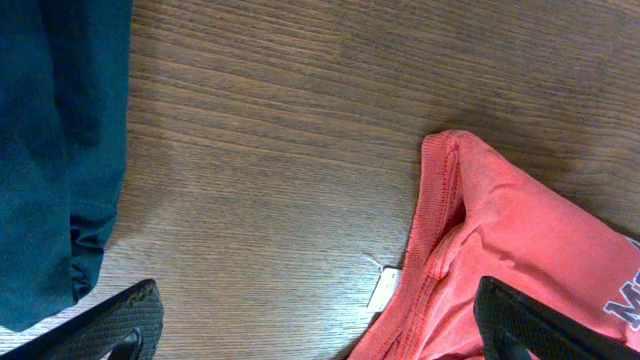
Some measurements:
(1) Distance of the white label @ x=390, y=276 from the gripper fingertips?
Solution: 12 cm.
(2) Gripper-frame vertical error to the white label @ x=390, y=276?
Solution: 7 cm down.
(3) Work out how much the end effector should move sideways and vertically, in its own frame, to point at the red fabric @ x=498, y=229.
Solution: 11 cm right, 4 cm down.
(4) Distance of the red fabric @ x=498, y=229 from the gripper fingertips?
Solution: 15 cm.
